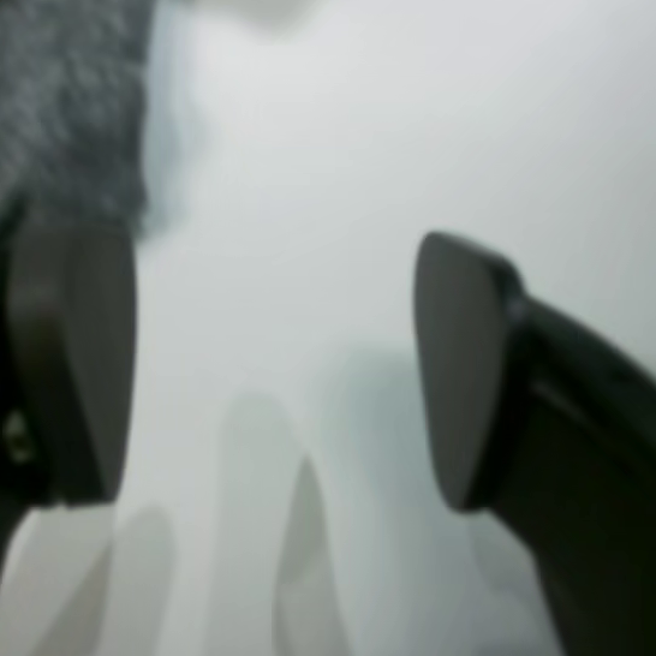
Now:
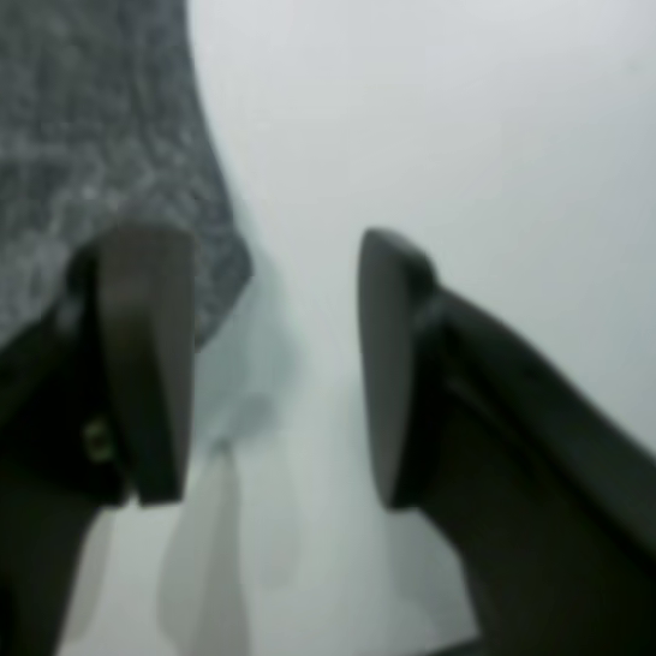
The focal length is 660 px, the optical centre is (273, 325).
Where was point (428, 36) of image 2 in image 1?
[549, 139]
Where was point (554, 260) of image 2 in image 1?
out of view
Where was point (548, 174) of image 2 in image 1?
out of view
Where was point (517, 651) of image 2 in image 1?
on the gripper
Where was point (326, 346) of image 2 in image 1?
hidden
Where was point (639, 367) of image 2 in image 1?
out of view
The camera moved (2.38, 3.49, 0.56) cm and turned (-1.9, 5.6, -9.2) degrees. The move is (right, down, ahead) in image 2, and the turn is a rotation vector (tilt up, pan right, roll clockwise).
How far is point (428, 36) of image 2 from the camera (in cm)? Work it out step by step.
Same point in image 1: (549, 139)
Lens distortion: small
With the camera's turn undone = (549, 139) rotated by (1.9, -5.6, 9.2) degrees = (505, 163)
Disparity in y = 163 - 36 = 127 px
Pixels from centre = 163 - 325 = -162 px
Depth = (focal length × move down - pixels from centre × move ahead) / disparity = (660 × 3.49 - (-162) × 0.56) / 127 = (2303.4 - (-90.72)) / 127 = 2394.12 / 127 = 18.9 cm
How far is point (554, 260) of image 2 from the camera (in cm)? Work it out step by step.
Same point in image 1: out of view, so can't triangulate
Estimated depth ≈ 19.9 cm
